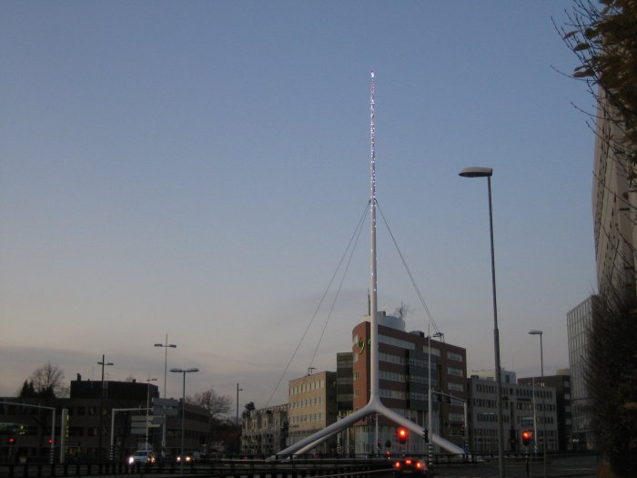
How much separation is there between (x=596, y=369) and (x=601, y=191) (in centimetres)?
1491

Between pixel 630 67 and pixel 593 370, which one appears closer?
pixel 630 67

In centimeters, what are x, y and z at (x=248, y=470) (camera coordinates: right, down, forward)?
(-455, 1512, 5450)

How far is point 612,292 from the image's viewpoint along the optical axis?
2977 cm

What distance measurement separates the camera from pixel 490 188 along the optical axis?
31672mm

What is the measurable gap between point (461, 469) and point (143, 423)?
1262 inches

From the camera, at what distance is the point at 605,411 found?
2947 centimetres

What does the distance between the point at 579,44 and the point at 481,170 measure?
65.6 feet

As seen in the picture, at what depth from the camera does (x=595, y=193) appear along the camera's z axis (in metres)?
54.1

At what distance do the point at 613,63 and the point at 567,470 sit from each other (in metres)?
56.3

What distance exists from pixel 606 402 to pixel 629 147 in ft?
67.2

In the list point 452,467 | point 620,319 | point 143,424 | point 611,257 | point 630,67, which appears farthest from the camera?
point 452,467

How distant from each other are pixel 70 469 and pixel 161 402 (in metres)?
20.2

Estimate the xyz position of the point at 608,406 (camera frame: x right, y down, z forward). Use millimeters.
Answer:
(10157, 5868, 29203)

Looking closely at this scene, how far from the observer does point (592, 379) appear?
31047 mm

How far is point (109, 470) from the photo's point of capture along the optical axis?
61.7m

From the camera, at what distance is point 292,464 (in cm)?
6812

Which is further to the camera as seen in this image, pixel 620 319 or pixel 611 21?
pixel 620 319

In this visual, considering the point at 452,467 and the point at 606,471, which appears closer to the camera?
the point at 606,471

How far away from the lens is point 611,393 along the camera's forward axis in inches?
1134

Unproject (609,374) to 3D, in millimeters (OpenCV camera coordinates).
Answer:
(10173, 4744, 29156)

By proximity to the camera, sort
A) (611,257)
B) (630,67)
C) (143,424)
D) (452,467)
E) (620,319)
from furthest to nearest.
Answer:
(452,467) > (143,424) > (611,257) > (620,319) > (630,67)

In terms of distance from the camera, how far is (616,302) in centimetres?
2914
